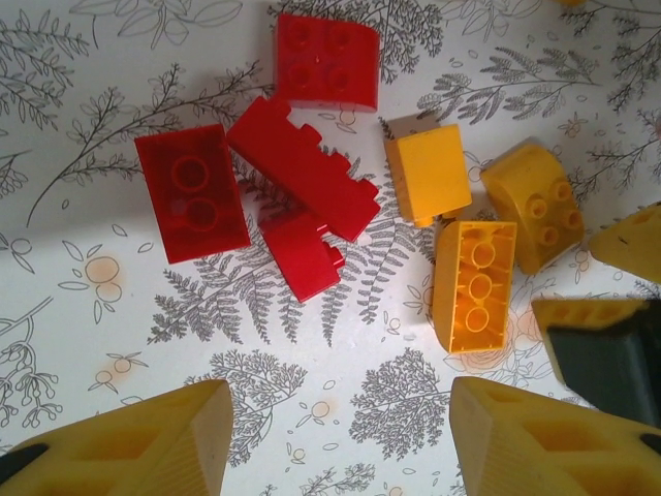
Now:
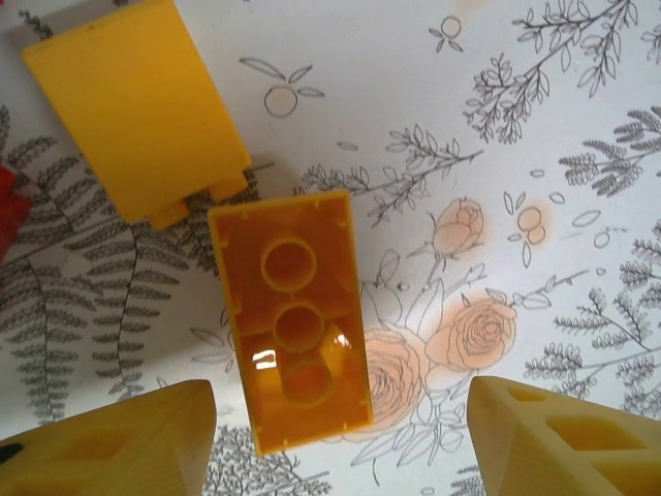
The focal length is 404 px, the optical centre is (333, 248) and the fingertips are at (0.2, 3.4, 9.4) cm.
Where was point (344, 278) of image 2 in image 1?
[505, 266]
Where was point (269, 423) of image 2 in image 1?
[454, 337]
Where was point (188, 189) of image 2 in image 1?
[441, 211]
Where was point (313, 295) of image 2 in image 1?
[489, 271]
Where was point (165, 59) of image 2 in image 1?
[450, 151]
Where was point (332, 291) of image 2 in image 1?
[497, 271]
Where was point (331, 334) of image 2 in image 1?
[492, 294]
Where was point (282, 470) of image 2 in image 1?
[430, 383]
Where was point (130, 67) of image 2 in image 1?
[436, 152]
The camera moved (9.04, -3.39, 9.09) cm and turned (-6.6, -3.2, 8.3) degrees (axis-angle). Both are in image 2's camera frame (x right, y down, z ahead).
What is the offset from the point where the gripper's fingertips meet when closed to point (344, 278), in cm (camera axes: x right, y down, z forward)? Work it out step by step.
Same point in image 1: (505, 266)
Lens distortion: small
Without the rotation = (505, 266) rotated by (6.6, 3.2, -8.3) degrees = (531, 192)
Shift in x = 531 - 344 = 187 px
Pixels from centre = 531 - 333 = 198 px
Depth = (focal length · move right - pixels from centre · move ahead) / shift = (404 · 9.04 - 198 · 9.09) / 187 = (3652.16 - 1799.82) / 187 = 1852.34 / 187 = 9.9 cm
Right of the camera = (x - centre x) · depth / focal length = (344 - 333) · 9.9 / 404 = 0.3 cm
Down from the camera = (y - centre y) · depth / focal length = (278 - 248) · 9.9 / 404 = 0.7 cm
Offset = (right, down, depth) - fingertips = (0.3, 0.7, 9.9) - (0.2, 3.4, 9.4) = (0.1, -2.7, 0.5) cm
Is that point where the fingertips would close? no
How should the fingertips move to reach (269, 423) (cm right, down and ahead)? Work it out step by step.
Same point in image 1: (454, 337)
Lens distortion: small
Without the rotation = (454, 337) rotated by (6.6, 3.2, -8.3) degrees = (485, 271)
Shift in x = 485 - 269 = 216 px
Pixels from centre = 485 - 333 = 152 px
Depth = (focal length · move right - pixels from centre · move ahead) / shift = (404 · 9.04 - 152 · 9.09) / 216 = (3652.16 - 1381.68) / 216 = 2270.48 / 216 = 10.5 cm
Right of the camera = (x - centre x) · depth / focal length = (269 - 333) · 10.5 / 404 = -1.7 cm
Down from the camera = (y - centre y) · depth / focal length = (423 - 248) · 10.5 / 404 = 4.5 cm
Offset = (right, down, depth) - fingertips = (-1.7, 4.5, 10.5) - (0.2, 3.4, 9.4) = (-1.9, 1.1, 1.1) cm
Is that point where the fingertips would close? maybe
